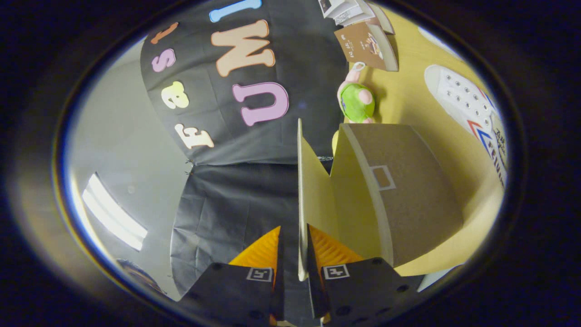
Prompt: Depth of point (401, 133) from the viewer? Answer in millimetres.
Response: It's roughly 210mm from the lens.

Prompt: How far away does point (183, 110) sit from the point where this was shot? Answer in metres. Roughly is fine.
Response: Its depth is about 0.72m.

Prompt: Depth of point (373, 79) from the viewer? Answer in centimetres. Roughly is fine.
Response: Roughly 32cm from the viewpoint.

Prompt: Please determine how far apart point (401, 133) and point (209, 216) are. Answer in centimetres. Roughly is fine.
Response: Around 112cm, point to point.

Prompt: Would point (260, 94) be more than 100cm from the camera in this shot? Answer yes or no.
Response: no

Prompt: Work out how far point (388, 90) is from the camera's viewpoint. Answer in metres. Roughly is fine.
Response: 0.28m.

